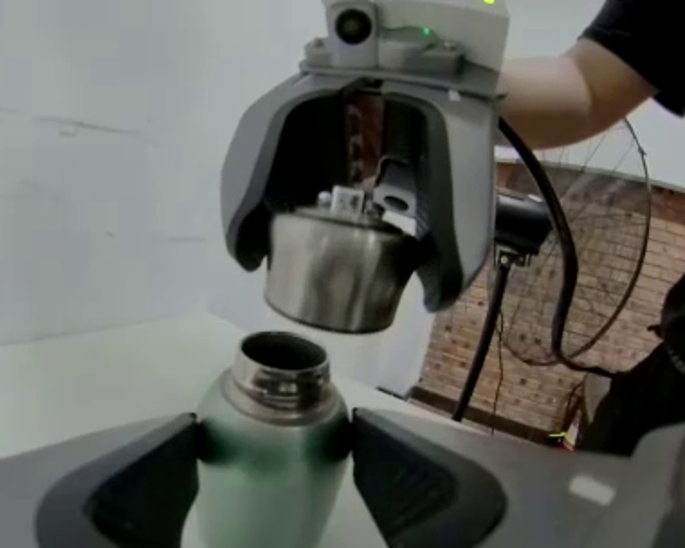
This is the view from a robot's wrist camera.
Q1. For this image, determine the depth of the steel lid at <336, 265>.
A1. It's roughly 2.8 inches from the lens.

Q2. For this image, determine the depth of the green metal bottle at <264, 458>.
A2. It's roughly 2.8 inches from the lens.

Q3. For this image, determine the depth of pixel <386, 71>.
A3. It's roughly 4.5 inches from the lens.

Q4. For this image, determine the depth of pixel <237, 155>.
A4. It's roughly 3.9 inches from the lens.

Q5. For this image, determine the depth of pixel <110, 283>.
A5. It's roughly 11.4 inches from the lens.

